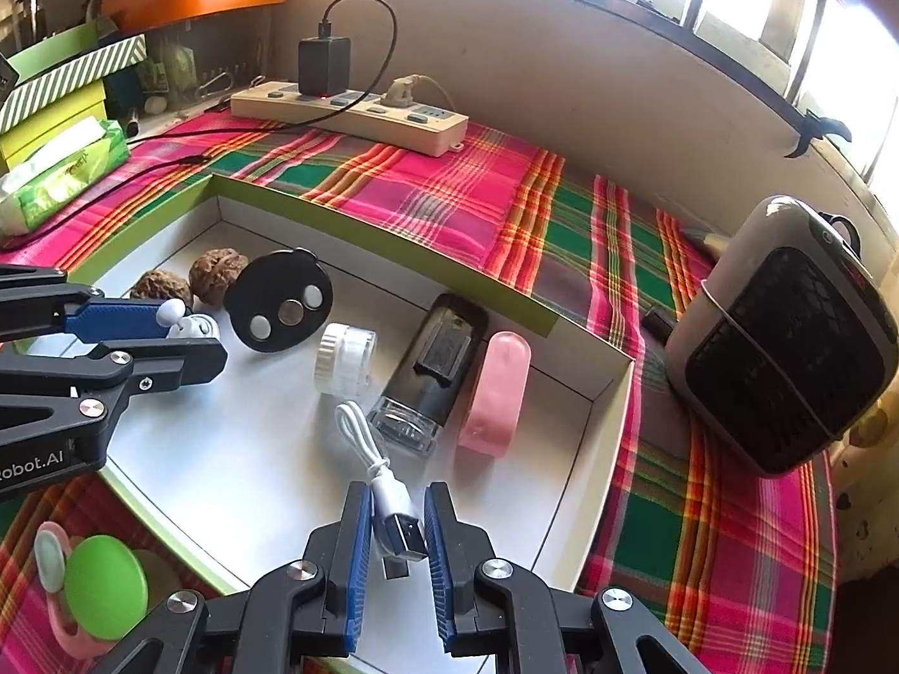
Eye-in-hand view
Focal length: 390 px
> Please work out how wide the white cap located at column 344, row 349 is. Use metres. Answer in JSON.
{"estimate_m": 0.019}
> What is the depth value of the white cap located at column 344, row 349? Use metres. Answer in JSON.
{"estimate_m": 0.136}
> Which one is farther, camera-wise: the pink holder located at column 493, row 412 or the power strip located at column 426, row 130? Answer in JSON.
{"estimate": "power strip"}
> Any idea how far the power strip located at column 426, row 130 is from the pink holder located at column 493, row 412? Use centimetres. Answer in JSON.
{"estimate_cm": 26.4}
